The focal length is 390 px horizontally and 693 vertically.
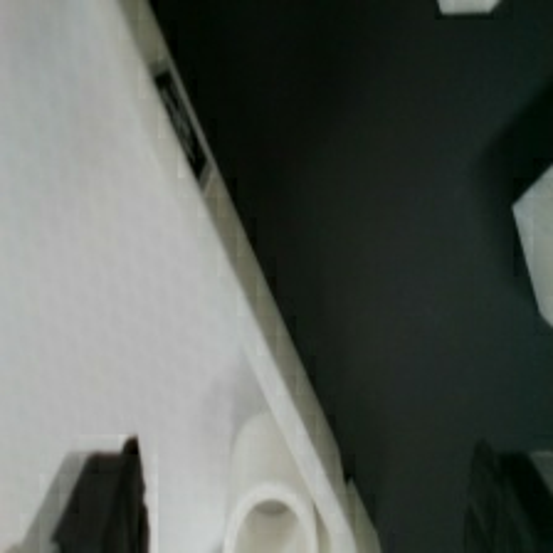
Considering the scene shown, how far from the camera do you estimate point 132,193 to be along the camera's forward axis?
0.453 ft

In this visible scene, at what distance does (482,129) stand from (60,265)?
6.12 inches

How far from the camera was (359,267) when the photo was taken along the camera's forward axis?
15.0cm

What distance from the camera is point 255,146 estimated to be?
13.9cm

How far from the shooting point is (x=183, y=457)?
160 mm

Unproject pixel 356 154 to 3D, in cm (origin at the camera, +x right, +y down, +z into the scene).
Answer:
(2.8, -2.4, 14.2)

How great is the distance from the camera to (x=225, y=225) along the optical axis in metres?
0.126

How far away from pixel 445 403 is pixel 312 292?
0.064 metres

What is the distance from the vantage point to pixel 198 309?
0.482 feet

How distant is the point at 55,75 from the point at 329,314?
0.352 ft

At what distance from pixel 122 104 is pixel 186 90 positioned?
2.2 cm

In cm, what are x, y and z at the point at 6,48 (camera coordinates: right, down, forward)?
(-9.0, -4.1, 12.8)

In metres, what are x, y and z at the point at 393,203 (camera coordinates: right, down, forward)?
(0.042, -0.014, 0.146)

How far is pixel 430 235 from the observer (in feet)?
0.488

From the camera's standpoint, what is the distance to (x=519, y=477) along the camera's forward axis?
75 mm

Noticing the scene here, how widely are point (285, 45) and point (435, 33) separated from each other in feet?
0.171

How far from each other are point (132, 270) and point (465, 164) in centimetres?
12.4

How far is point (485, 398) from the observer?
0.537 feet
